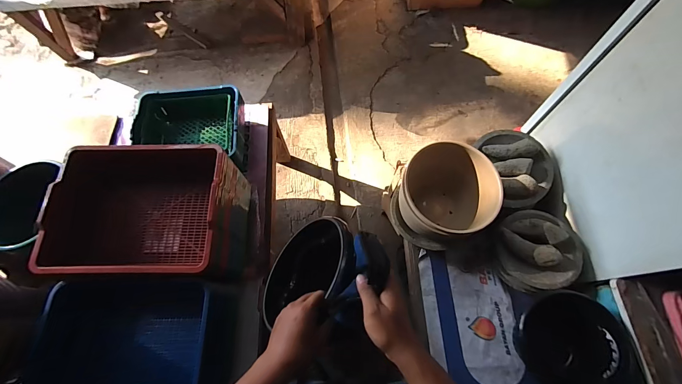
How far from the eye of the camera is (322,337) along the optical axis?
46.7 centimetres

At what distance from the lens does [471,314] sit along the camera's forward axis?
34.51 inches

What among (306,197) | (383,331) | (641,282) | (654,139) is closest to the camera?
(383,331)

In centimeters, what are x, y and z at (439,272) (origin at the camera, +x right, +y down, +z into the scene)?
(29.2, 23.7, 92.3)

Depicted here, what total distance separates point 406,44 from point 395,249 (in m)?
1.137

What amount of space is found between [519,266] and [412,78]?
3.899 feet

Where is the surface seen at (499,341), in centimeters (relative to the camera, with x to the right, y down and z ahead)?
(43.0, 40.6, 84.8)

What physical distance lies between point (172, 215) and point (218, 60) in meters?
1.295

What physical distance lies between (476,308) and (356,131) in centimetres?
101.7

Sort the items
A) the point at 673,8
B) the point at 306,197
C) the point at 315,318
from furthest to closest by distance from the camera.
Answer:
the point at 306,197 → the point at 673,8 → the point at 315,318

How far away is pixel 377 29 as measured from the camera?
69.99 inches

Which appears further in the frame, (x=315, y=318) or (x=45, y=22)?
(x=45, y=22)

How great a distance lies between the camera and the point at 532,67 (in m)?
1.628

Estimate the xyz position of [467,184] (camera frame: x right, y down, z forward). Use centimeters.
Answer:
(37.3, -2.3, 91.9)

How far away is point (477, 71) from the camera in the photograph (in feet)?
5.483

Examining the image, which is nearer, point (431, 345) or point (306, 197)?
point (431, 345)

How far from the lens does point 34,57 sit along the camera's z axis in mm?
1851

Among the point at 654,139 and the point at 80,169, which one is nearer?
the point at 654,139

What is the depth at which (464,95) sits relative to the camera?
5.389 feet

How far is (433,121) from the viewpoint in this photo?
1597mm

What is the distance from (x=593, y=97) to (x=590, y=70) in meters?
0.070

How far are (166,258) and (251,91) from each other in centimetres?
118.2

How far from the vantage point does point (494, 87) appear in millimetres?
1632
